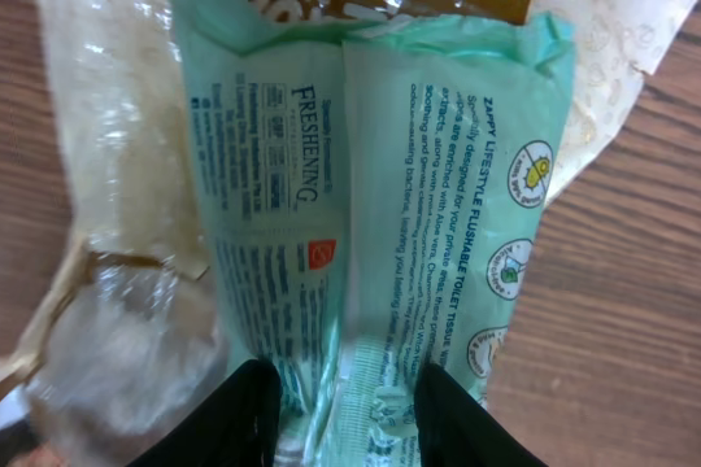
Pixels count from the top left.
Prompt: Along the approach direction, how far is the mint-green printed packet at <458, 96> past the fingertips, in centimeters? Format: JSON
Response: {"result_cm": 1.9}

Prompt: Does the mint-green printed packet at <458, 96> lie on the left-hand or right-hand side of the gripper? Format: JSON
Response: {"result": "right"}

